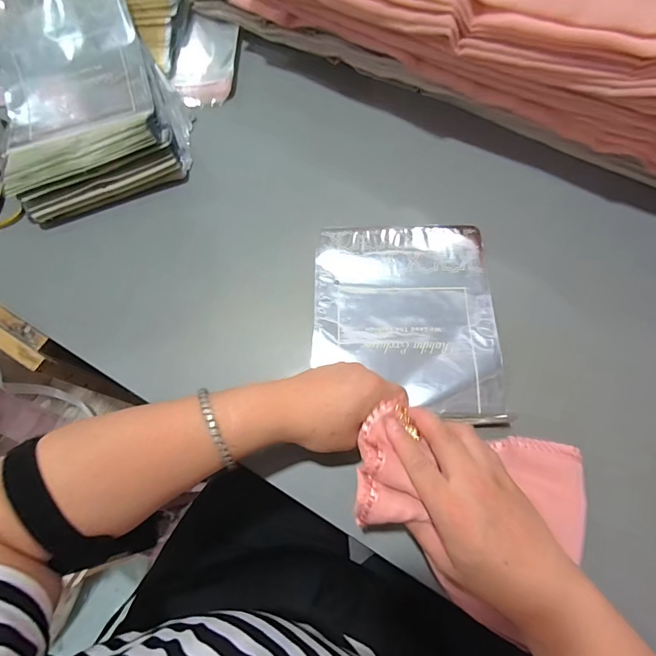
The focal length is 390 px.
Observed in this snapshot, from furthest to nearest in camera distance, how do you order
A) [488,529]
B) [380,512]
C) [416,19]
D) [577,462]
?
[416,19], [577,462], [380,512], [488,529]

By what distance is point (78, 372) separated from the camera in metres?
0.45

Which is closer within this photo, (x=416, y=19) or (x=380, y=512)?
(x=380, y=512)

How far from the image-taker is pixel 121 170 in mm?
432

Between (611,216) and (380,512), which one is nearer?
(380,512)

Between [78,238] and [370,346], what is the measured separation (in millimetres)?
377

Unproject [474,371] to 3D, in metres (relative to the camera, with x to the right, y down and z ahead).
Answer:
(0.138, 0.041, 0.366)

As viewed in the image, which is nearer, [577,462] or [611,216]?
[577,462]

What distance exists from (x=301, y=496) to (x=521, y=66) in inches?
17.65

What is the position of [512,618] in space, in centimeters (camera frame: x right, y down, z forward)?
(11.3, 17.8, 23.8)

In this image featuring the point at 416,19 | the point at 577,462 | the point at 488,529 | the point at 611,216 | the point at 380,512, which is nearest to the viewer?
the point at 488,529

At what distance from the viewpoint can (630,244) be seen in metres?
0.47

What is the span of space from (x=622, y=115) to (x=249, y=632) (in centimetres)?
51.4

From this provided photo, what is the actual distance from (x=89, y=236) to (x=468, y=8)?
1.545 ft

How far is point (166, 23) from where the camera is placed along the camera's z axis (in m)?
0.53

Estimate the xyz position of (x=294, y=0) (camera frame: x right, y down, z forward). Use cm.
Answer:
(-3.9, -38.3, 45.4)

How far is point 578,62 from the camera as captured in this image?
0.34 meters

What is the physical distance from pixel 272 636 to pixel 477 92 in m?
0.53

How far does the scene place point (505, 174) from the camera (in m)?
0.49

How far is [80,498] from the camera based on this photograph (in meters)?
0.23

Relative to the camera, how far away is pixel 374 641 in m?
0.31

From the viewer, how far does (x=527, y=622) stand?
233 millimetres

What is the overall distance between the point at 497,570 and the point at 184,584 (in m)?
0.29
